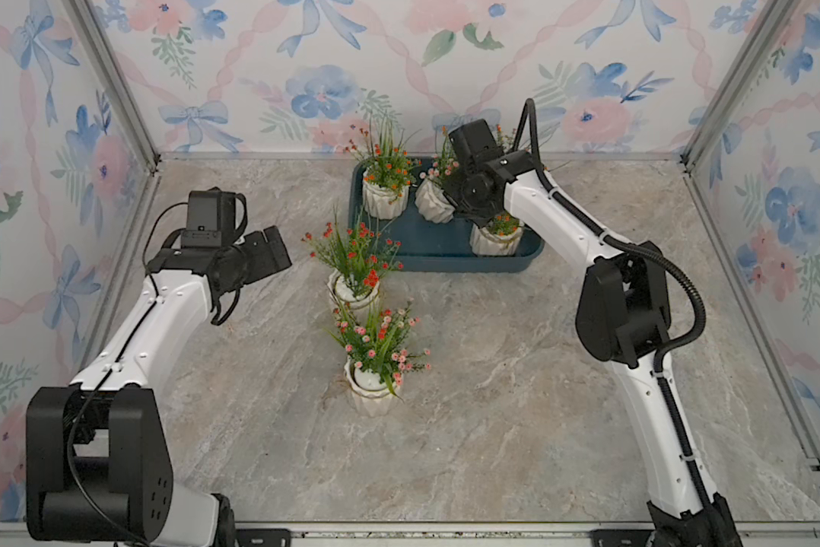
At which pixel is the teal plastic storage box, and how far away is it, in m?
(414, 202), 1.096 m
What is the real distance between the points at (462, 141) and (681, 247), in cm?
52.8
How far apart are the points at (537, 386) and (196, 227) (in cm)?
58.6
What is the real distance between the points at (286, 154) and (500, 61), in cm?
49.4
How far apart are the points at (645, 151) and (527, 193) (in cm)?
66.1
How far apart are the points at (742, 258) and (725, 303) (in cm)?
15.4
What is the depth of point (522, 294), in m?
1.022
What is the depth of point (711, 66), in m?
1.097
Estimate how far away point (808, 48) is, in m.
0.939
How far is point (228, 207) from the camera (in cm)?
72.0
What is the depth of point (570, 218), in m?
0.700
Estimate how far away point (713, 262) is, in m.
1.071
